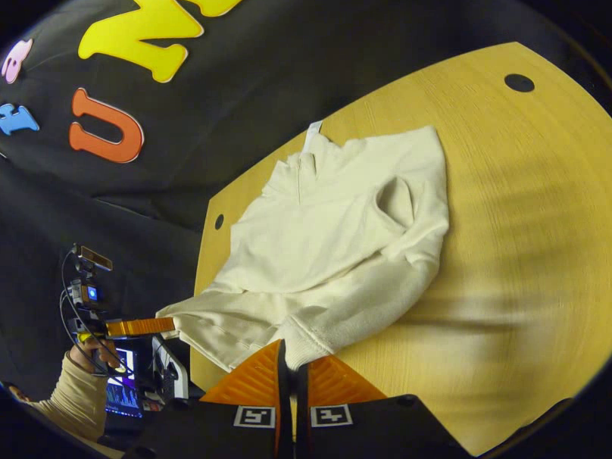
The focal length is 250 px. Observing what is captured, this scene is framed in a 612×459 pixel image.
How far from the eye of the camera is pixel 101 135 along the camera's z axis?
47.1cm

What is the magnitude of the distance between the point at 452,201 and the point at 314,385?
0.910ft

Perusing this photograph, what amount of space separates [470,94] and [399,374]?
18.63 inches

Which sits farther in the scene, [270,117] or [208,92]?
[270,117]

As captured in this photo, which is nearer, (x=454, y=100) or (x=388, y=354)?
(x=388, y=354)

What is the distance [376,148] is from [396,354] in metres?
0.347

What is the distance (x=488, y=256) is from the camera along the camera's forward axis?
211 millimetres

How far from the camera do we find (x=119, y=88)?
13.61 inches

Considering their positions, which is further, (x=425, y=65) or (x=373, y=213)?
(x=425, y=65)

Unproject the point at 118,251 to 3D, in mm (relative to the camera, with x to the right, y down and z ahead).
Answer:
(-848, 117, 859)

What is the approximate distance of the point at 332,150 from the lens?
1.480 ft

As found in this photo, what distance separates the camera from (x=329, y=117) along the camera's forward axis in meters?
0.519

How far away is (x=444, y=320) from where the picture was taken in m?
0.220

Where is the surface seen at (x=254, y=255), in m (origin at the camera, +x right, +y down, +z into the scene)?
(-0.105, 0.061, 0.489)

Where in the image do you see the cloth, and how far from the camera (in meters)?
(291,254), 0.420 meters

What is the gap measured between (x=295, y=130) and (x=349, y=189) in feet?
0.985

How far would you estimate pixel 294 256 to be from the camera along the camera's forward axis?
0.412 metres

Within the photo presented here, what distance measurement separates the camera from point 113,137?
0.492 m
